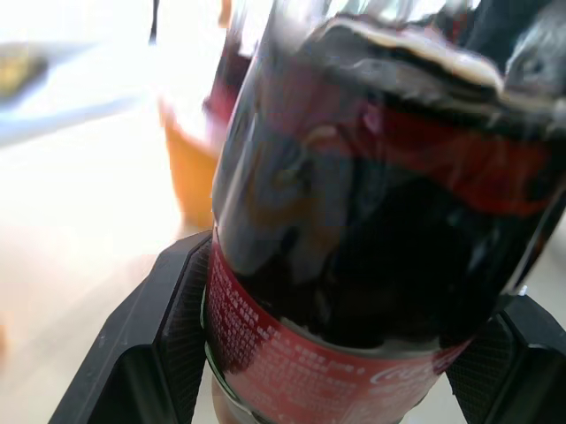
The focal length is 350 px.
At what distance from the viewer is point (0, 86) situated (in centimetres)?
31.6

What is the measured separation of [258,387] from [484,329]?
44mm

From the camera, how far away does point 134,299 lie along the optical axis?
0.210 feet

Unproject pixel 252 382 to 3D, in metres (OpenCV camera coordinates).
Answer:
(-0.005, 0.030, 0.061)

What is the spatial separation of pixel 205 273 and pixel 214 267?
0.48 inches

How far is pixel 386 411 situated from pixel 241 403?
2.7 cm

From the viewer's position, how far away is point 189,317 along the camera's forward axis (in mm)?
67

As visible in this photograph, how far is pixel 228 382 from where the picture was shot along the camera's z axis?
0.066 m

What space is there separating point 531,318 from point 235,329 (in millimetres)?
54

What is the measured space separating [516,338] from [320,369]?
0.036m

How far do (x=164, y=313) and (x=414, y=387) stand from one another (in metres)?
0.046

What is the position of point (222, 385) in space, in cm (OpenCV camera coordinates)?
(-1.2, 3.4, 6.8)

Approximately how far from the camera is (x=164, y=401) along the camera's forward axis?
0.204 ft

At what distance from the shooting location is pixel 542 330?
60 millimetres

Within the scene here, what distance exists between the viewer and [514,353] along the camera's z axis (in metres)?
0.060

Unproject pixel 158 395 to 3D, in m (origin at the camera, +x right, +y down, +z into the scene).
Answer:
(-0.022, 0.032, 0.061)

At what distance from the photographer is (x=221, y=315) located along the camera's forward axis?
2.46 inches

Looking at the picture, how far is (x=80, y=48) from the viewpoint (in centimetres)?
38.4
